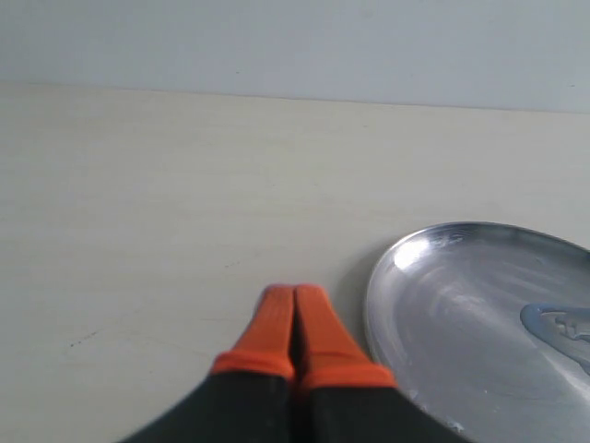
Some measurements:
Tell me whether the surface at column 368, row 117 is closer to the camera than the surface at column 28, row 224.
a. Yes
b. No
b
Has the surface at column 548, row 374 got more than 6in of space between it and the camera?
a. No
b. Yes
b
Quick one: depth of the surface at column 101, row 311?
a. 18.8in
b. 39.9in
c. 27.4in
d. 12.9in
d
For this image, determine the depth of the surface at column 474, row 242.
a. 10.2in
b. 16.2in
b
How far is the surface at column 141, row 340 from where the picture was taken?
a. 4.9in
b. 7.7in
c. 19.3in
d. 12.2in
d
Can you tell if the surface at column 68, row 253 is more than 20in away from the camera?
a. No
b. Yes
a
